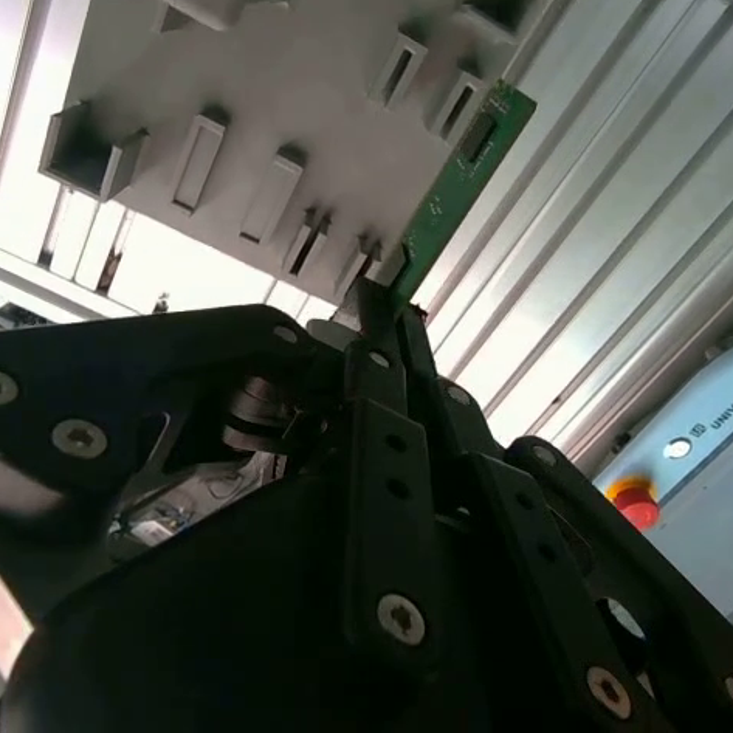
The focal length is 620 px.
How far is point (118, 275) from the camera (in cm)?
40.2
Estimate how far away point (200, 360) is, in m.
0.10
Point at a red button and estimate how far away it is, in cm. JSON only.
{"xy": [634, 501], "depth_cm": 41.3}
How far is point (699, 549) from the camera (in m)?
0.47
